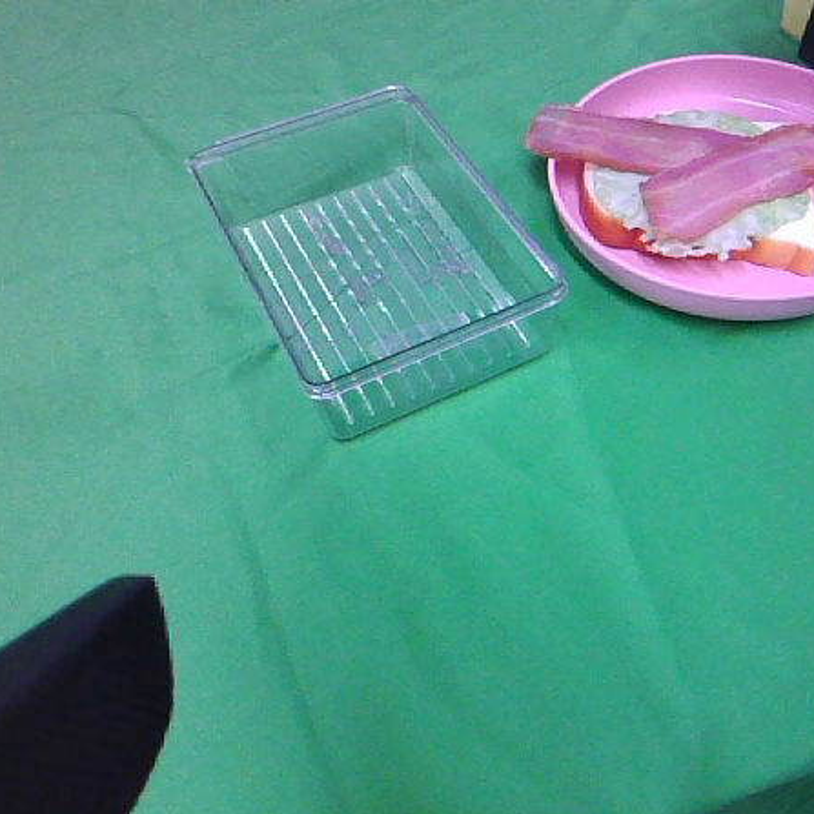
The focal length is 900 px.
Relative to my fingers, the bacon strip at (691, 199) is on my right.
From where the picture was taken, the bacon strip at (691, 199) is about 0.476 m away.
